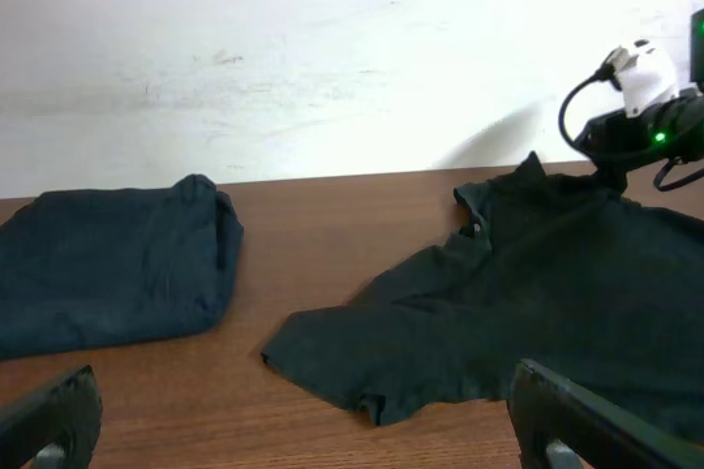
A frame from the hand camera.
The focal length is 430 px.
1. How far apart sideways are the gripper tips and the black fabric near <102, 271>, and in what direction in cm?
Lining my fingers up with the black fabric near <102, 271> takes a sideways move of 18.0 cm to the left.
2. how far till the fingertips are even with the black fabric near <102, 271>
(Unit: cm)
For the fingertips to be even with the black fabric near <102, 271>, the arm must advance 24.7 cm.
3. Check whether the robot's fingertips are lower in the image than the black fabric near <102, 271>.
Yes.
